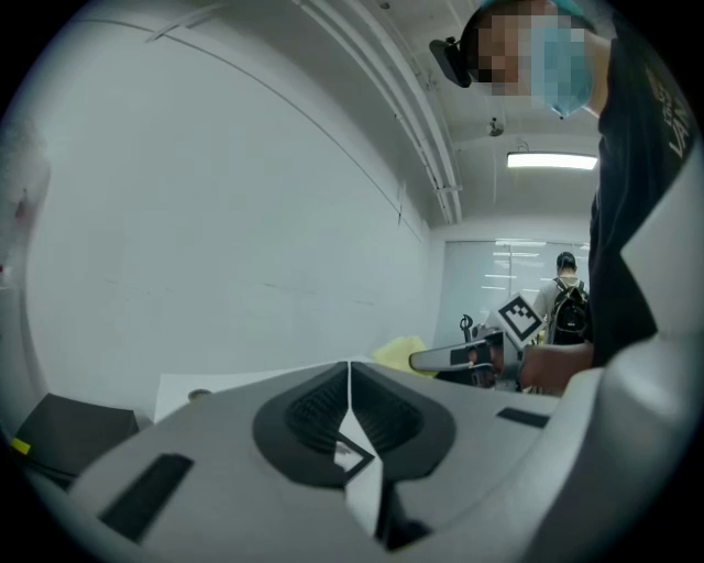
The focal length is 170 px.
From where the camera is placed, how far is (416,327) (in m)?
2.206

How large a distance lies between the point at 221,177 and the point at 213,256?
0.338 meters

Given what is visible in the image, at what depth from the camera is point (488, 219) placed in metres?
2.082

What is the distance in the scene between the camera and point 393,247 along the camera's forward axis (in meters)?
1.614

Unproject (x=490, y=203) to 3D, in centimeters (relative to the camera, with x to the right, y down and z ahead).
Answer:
(221.7, -123.0, 208.2)

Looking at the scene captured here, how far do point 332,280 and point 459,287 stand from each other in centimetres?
209.5

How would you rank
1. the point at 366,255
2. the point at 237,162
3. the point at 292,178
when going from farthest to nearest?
the point at 366,255 → the point at 292,178 → the point at 237,162

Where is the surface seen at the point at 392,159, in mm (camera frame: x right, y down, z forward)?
(451, -1365, 1615)

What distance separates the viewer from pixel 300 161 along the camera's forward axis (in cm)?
80.6

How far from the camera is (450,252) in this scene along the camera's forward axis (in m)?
2.394

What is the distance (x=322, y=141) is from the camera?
905 millimetres

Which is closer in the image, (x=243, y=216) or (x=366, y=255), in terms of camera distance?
(x=243, y=216)

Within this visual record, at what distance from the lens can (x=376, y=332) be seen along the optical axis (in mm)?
1429

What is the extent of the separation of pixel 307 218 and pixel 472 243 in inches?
98.72

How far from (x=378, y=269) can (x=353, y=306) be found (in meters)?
0.431

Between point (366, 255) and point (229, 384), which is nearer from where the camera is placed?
point (229, 384)

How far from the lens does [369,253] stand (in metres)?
1.306
